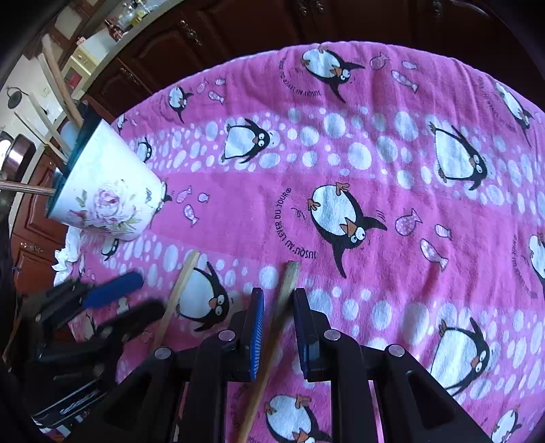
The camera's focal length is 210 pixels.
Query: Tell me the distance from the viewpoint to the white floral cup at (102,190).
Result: 13.7 cm.
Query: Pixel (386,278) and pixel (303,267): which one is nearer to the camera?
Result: Pixel (386,278).
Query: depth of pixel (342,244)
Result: 12.6 cm.
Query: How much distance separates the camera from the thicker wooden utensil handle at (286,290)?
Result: 12.7 cm.
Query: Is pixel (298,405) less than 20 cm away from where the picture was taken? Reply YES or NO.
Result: YES.
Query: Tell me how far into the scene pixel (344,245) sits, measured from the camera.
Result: 12.6 cm.
